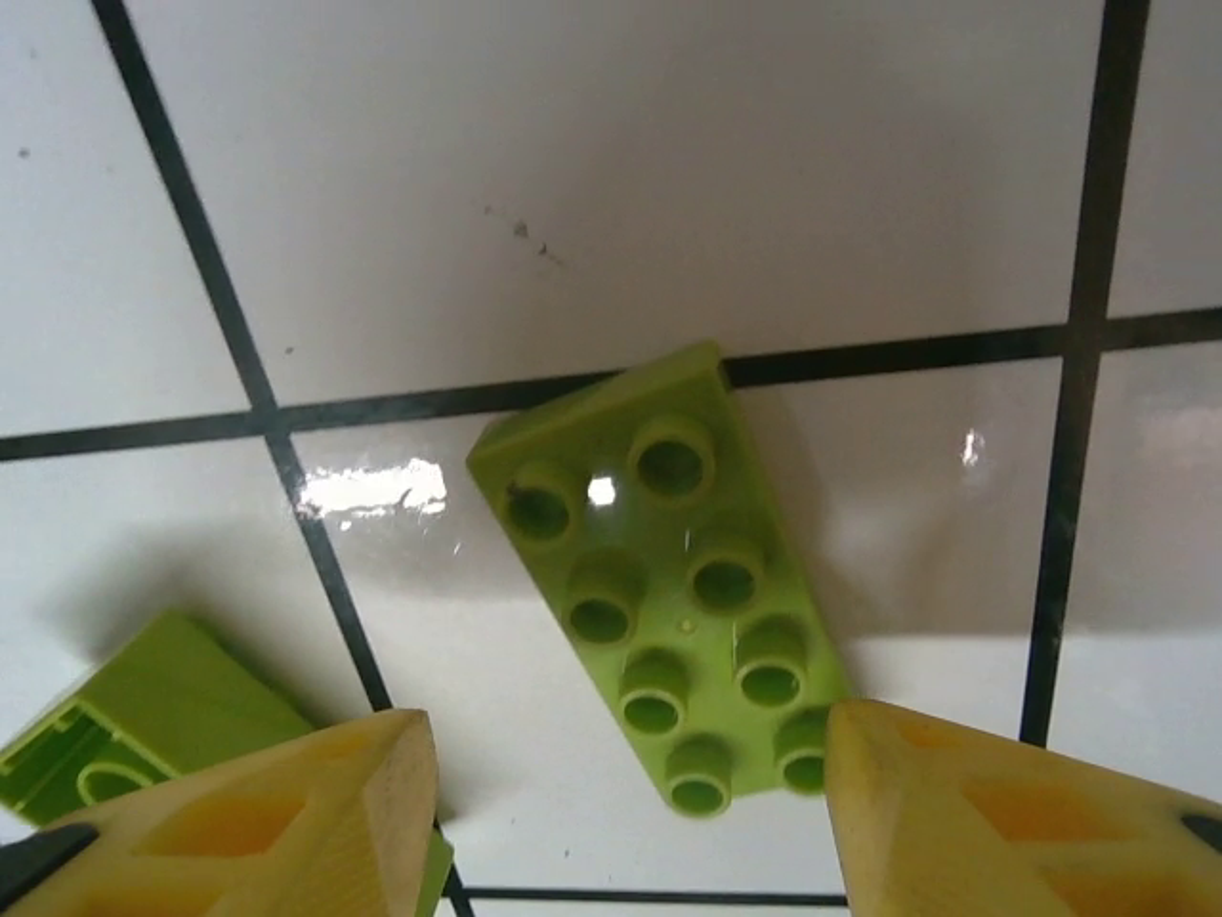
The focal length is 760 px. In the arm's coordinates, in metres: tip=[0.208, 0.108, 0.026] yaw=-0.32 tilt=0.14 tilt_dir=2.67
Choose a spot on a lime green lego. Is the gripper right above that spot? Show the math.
Lime green lego: at (625, 488)
Where the gripper would land: (635, 697)
Error right in the image: about -0.001 m
Error up in the image: about 0.030 m
Image right, in the arm's axes = (cos(yaw), sin(yaw)) = (cos(-0.32), sin(-0.32)) = (0.949, -0.315)
Image up, in the arm's axes = (-sin(yaw), cos(yaw)) = (0.315, 0.949)
Move = error right * image right + error up * image up = -0.001 * (0.949, -0.315) + 0.030 * (0.315, 0.949) = (0.009, 0.029) m
Goal = tip + move = (0.208, 0.108) + (0.009, 0.029) = (0.217, 0.137) m
Length of the move = sqrt(0.009^2 + 0.029^2) = 0.030 m
Lined up (within 0.02 m)? 0.030 >= 0.02, so no
